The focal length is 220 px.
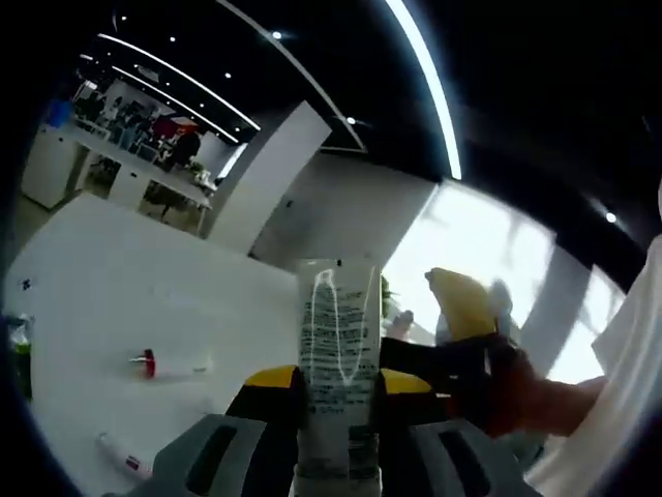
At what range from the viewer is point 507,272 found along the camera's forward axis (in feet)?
6.106

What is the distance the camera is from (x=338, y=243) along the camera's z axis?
2856mm

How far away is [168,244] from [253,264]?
54.4 centimetres

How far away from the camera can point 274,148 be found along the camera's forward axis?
7.564 ft

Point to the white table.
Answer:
[94,280]

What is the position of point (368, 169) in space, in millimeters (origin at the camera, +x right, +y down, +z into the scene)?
(409, -1517, 3000)

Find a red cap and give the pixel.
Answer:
(150,363)

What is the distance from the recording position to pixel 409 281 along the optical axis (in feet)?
7.749

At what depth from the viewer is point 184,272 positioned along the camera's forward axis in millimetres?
577

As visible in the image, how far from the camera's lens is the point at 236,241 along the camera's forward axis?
2.627 meters

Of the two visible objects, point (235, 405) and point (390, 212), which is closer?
point (235, 405)

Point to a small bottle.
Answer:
(124, 456)

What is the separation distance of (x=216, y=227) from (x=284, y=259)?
3.748 feet

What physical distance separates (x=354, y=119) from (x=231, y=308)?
2.634 metres

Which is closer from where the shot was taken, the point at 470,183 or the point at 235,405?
the point at 235,405

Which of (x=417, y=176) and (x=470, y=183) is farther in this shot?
(x=417, y=176)

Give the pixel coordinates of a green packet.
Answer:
[14,357]

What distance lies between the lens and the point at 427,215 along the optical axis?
2.467m

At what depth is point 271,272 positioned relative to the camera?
4.002 ft

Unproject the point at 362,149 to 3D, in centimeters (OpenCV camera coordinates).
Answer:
(32.6, -186.6, 298.7)

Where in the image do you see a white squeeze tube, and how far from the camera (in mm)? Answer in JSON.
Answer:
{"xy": [335, 347], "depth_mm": 101}

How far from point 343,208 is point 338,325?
9.871ft
